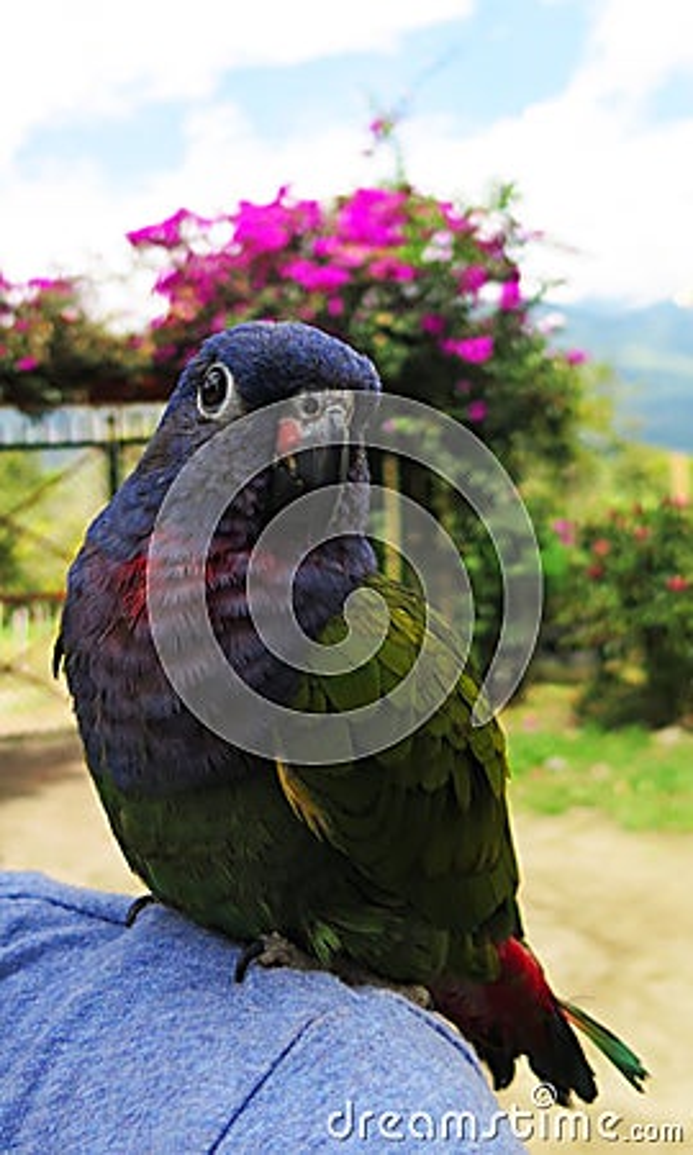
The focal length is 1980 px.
[request] Width across the parrot at (x=270, y=814), please. Answer in centimetres. Reply in plain English.
[reply] It measures about 10.8 cm.
[request] How far away does the parrot at (x=270, y=814) sit from the point where this was shot? Answer in centimetres. Reply in plain English.
[reply] Close to 53.8 cm.
